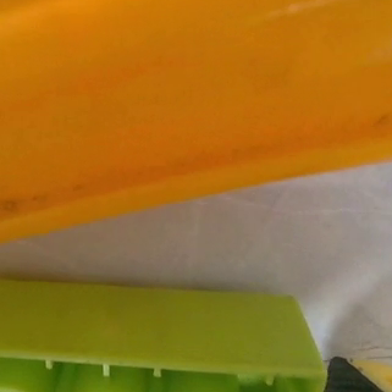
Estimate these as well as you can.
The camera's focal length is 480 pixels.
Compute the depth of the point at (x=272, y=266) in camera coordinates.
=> 9.0 cm
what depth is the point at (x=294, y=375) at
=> 7.1 cm
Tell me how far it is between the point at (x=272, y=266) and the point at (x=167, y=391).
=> 2.9 cm
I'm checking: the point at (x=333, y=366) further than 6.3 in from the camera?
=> No
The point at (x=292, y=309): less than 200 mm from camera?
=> Yes
